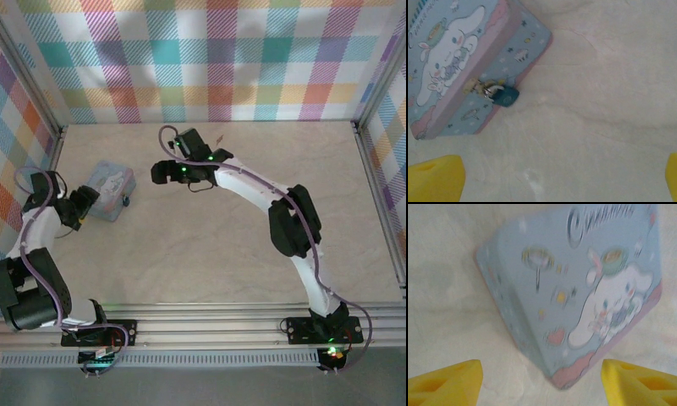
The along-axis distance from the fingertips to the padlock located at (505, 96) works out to 15.2 cm.
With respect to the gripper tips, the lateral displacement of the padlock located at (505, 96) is 6.4 cm left.
